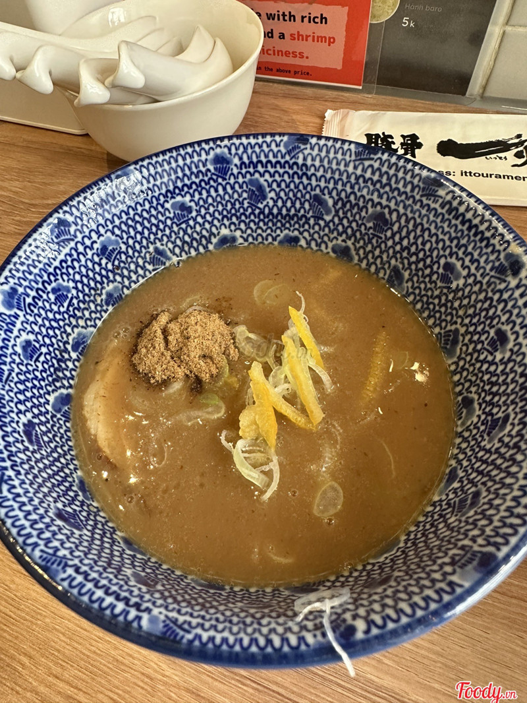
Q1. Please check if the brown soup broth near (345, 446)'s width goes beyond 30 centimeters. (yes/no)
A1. no

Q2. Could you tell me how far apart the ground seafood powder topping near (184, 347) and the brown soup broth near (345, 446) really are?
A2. 7.1 centimeters

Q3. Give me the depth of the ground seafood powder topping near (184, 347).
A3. 26.9 centimeters

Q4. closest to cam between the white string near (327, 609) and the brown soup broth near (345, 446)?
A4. the white string

